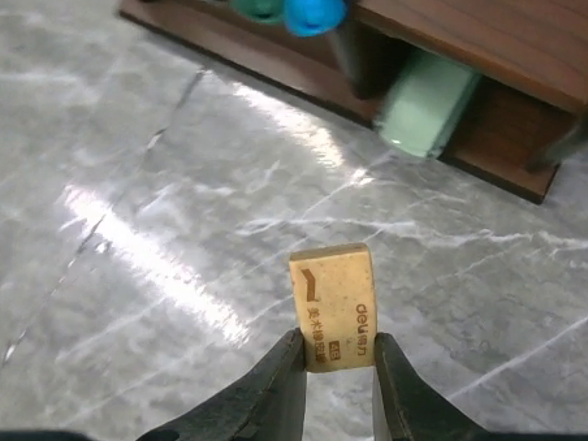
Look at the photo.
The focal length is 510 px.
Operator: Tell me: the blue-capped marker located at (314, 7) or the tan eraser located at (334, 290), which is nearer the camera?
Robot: The blue-capped marker.
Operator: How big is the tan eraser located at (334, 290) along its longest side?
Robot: Roughly 3.4 cm.
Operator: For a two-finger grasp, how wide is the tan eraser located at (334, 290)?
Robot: Roughly 2.1 cm.
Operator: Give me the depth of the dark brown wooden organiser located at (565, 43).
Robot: Roughly 13.4 cm.
